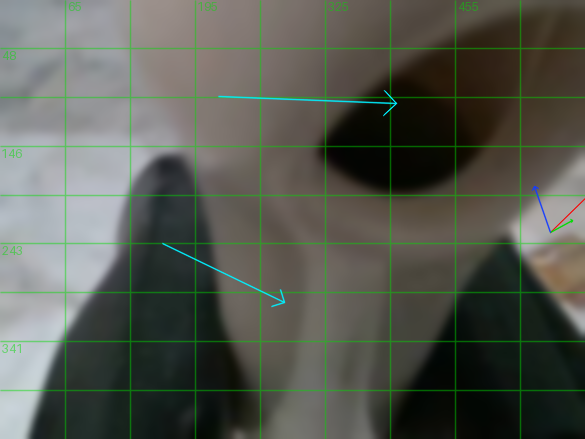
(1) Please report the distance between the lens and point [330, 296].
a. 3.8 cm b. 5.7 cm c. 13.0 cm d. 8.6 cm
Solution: b
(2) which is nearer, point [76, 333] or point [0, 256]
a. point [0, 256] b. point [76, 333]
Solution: b
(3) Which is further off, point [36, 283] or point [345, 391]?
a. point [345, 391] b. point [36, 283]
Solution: b
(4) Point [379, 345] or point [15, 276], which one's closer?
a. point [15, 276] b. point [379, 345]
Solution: b
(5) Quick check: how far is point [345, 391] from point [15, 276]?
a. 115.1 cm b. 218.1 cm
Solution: a
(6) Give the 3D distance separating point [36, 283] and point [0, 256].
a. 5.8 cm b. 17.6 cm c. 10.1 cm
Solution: c
